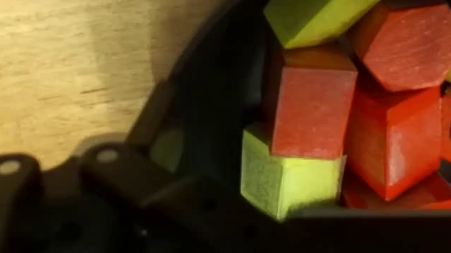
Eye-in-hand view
Prompt: If objects are stored in an array ordered by image column, with index 0 at the left, which gets index 0: the small yellow block at (287, 183) or the red block at (407, 37)?
Response: The small yellow block.

Prompt: In a left-right flipped copy of this picture, which side would the red block at (407, 37) be on relative to the small yellow block at (287, 183), left or right?
Response: Left.

